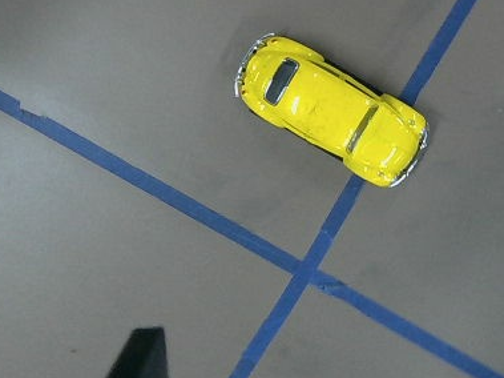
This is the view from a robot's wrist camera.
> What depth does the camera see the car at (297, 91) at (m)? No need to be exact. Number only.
0.32
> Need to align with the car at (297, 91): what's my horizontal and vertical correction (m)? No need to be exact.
left by 0.02 and up by 0.05
